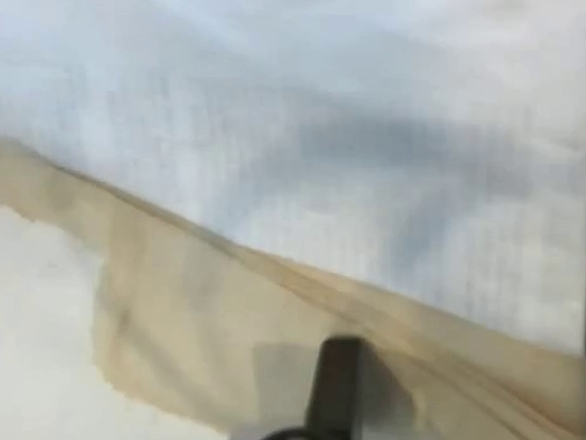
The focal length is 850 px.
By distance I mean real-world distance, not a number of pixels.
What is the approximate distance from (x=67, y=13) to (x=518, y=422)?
112 millimetres

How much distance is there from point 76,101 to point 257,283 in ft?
0.156

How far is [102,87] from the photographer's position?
165mm

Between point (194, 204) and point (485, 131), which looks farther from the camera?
point (194, 204)

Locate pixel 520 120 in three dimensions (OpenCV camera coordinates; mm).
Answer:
(37, -16, 138)

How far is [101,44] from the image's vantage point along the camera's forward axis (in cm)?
16.1

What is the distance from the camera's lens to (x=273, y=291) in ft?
0.550

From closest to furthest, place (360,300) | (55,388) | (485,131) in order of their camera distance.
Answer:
1. (485,131)
2. (360,300)
3. (55,388)

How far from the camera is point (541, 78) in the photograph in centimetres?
13.4

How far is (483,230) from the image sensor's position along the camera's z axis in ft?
0.484

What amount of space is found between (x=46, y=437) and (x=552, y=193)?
0.131 m

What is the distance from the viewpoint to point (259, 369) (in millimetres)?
175

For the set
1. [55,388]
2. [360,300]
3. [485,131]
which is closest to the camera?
[485,131]

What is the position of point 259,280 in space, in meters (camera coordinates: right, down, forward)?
(-0.006, 0.012, 0.168)

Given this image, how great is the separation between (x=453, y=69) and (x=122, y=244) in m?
0.077

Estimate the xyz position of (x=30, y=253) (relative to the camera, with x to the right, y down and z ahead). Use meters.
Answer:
(-0.054, 0.007, 0.186)

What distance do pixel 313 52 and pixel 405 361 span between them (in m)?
0.060

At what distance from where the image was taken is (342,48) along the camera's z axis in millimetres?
145

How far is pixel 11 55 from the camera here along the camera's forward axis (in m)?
0.169

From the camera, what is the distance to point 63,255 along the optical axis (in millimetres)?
184

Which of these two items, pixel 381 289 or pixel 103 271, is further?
pixel 103 271
